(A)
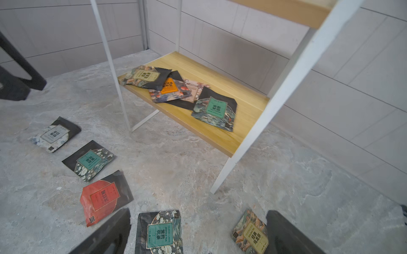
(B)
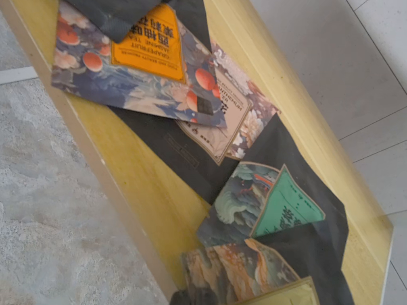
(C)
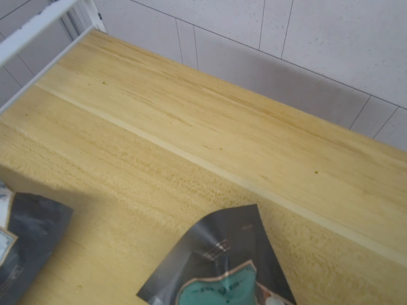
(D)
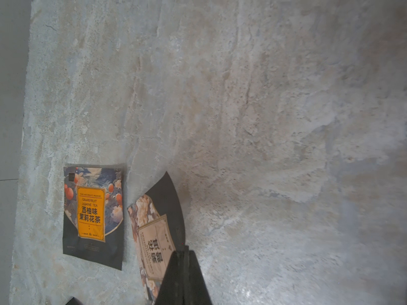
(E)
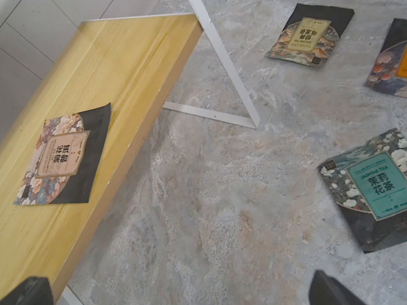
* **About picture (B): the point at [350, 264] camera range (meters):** 0.166
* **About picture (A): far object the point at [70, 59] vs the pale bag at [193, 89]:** point at [70, 59]
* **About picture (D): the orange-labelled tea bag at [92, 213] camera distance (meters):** 0.159
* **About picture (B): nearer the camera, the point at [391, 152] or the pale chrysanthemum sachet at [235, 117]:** pale chrysanthemum sachet at [235, 117]
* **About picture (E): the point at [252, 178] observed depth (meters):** 0.330
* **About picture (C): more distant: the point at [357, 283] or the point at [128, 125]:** point at [128, 125]
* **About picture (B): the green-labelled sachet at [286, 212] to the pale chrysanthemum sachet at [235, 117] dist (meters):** 0.052
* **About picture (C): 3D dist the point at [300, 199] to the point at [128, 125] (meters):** 0.105
